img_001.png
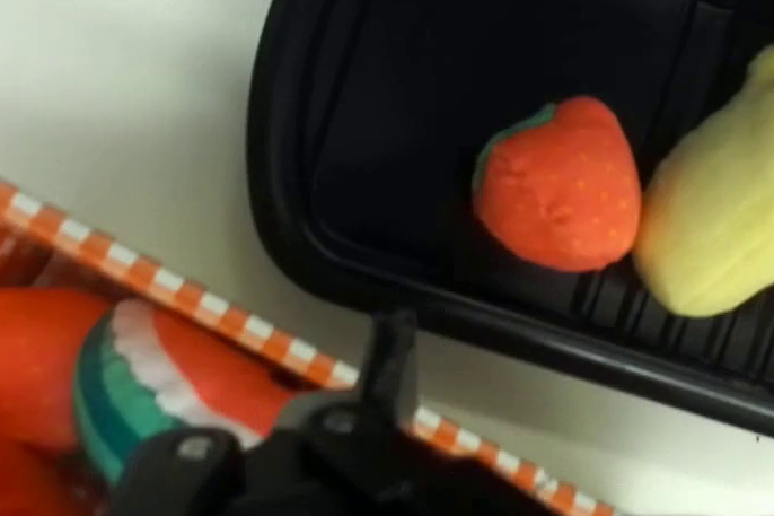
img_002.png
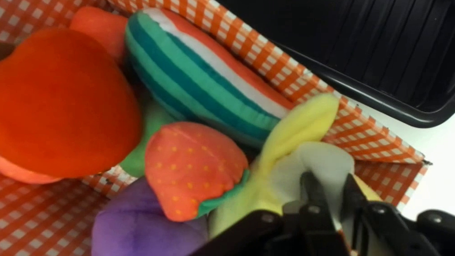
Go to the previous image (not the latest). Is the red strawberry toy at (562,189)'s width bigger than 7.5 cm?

Nope.

